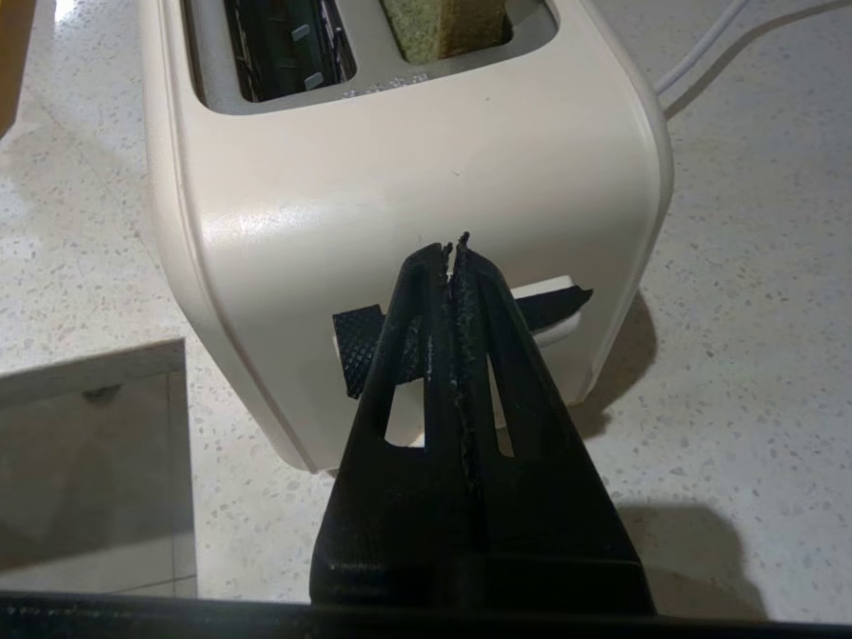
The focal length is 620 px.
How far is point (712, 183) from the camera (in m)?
0.341
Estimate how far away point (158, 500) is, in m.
1.149
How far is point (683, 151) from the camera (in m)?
0.351
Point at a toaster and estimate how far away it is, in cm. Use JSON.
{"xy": [341, 154], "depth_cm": 14.1}
